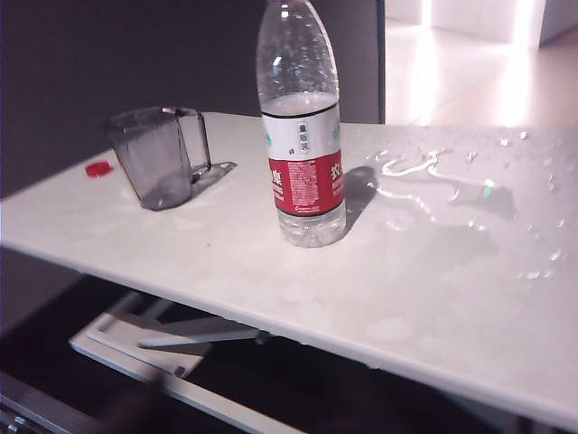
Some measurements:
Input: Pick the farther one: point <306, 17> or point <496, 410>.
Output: point <306, 17>
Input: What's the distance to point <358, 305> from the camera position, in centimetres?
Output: 31.8
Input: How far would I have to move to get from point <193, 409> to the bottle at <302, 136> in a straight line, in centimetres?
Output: 40.1
